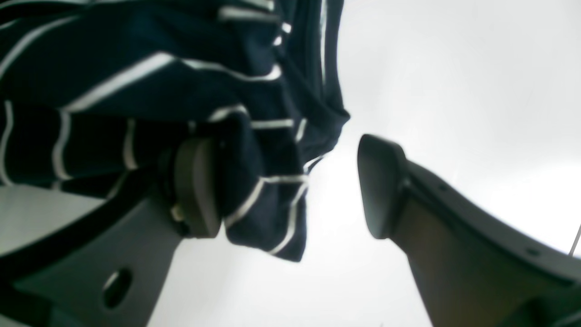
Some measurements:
Less than 11 centimetres between the lens and the point at (504, 127)?
no
